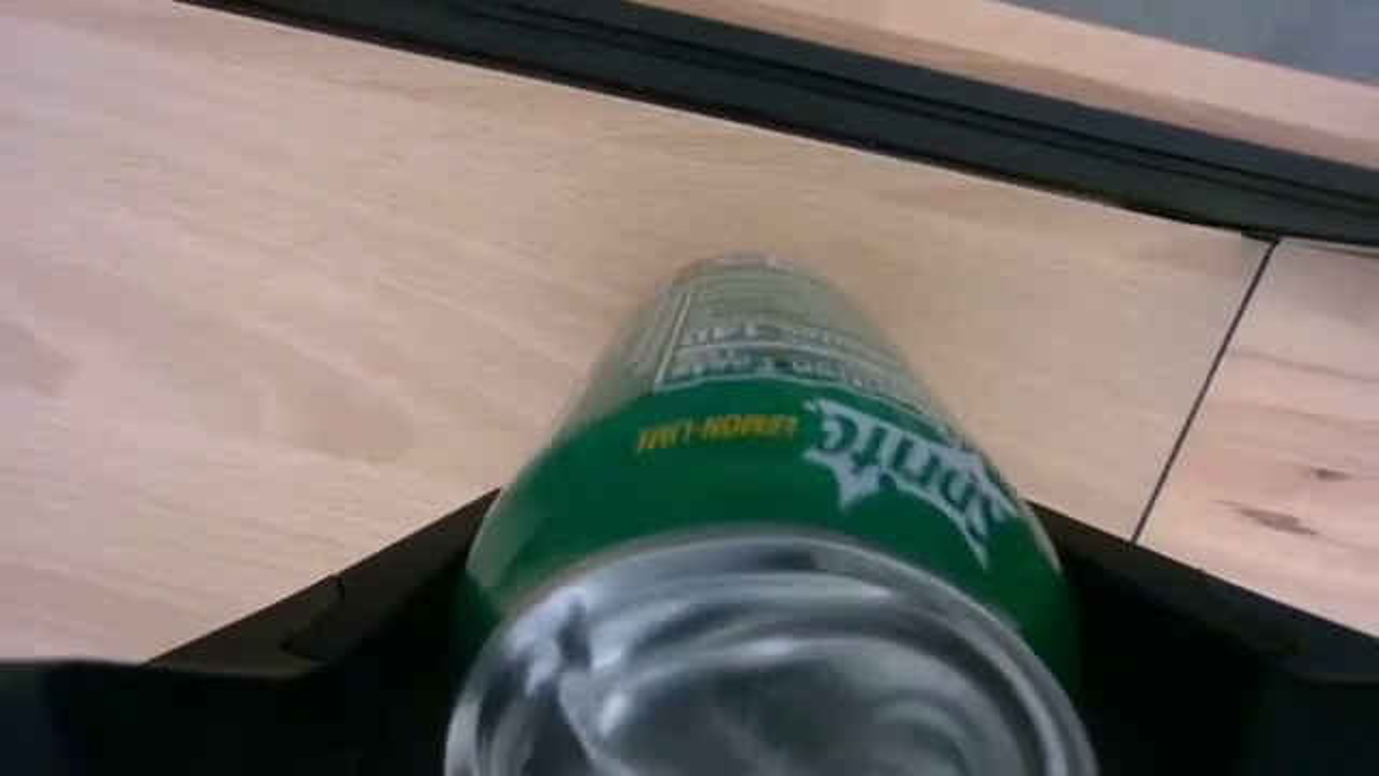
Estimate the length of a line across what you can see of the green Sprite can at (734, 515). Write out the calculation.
True size ≈ 5.9 cm
Edges: (490, 515), (1031, 515)
Size in the image = 1031 − 490 = 541 px
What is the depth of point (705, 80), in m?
0.16
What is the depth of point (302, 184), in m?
0.17
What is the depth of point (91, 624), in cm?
21.8
